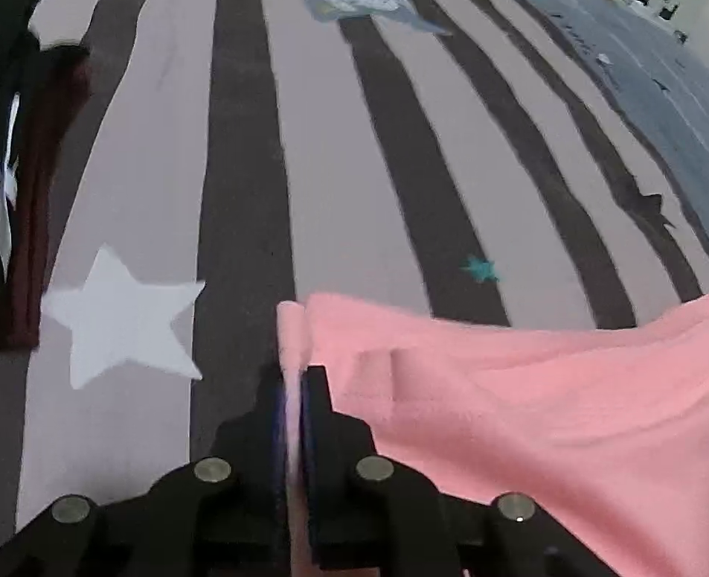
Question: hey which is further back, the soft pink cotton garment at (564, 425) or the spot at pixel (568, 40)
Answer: the spot at pixel (568, 40)

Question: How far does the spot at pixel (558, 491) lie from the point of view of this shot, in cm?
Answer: about 14.8cm

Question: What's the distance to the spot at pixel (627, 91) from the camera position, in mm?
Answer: about 467mm

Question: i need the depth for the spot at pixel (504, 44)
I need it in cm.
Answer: about 40.1cm

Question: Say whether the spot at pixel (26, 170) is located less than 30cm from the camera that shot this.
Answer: yes

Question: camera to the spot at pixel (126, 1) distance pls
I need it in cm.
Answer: about 27.3cm

